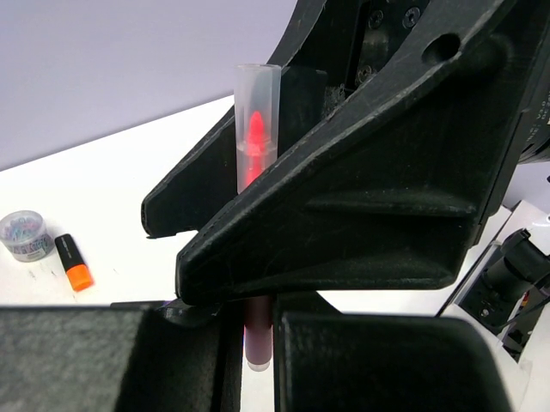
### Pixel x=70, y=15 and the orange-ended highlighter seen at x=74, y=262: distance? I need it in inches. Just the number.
15.8

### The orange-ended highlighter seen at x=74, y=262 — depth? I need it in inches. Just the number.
19.7

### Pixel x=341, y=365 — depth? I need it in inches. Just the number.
1.2

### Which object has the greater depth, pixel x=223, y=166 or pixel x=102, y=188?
pixel x=102, y=188

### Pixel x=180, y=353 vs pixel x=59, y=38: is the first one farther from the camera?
No

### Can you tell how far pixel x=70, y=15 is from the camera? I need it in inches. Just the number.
21.4

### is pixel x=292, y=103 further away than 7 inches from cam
No

